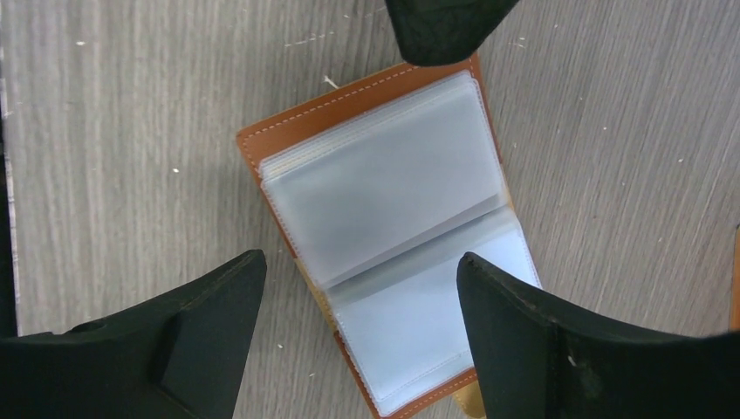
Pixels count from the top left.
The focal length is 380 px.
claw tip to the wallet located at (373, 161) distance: 0.04 m
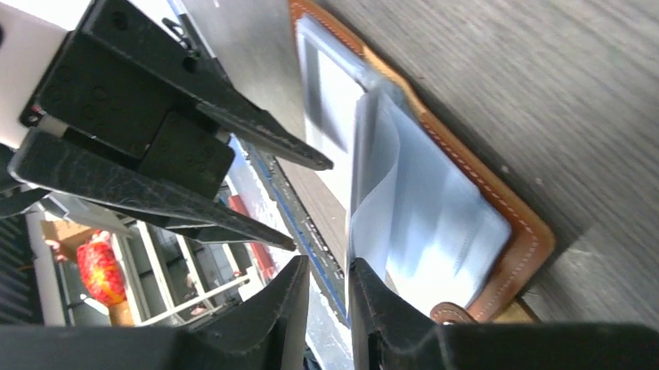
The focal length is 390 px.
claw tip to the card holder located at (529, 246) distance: 0.07 m
